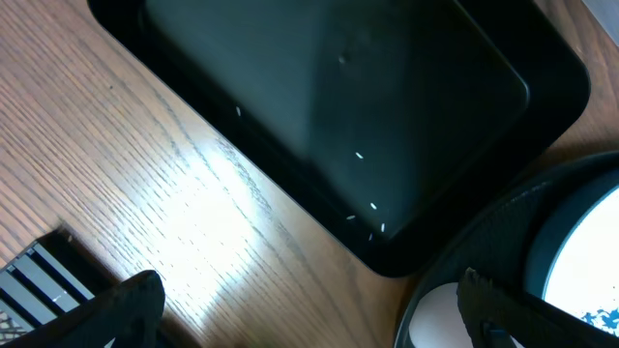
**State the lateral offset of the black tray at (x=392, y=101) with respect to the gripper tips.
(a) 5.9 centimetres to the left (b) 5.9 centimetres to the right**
(b)

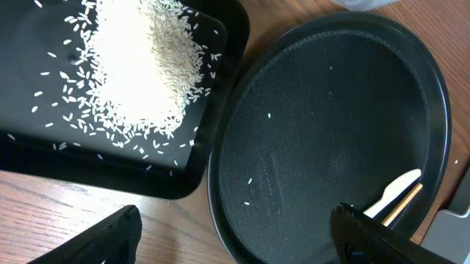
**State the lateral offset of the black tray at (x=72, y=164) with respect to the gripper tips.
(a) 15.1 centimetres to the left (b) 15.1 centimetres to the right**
(a)

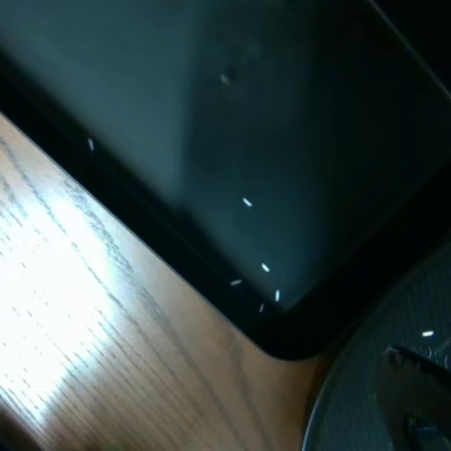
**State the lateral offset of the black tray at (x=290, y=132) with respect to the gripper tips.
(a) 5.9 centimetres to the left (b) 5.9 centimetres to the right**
(b)

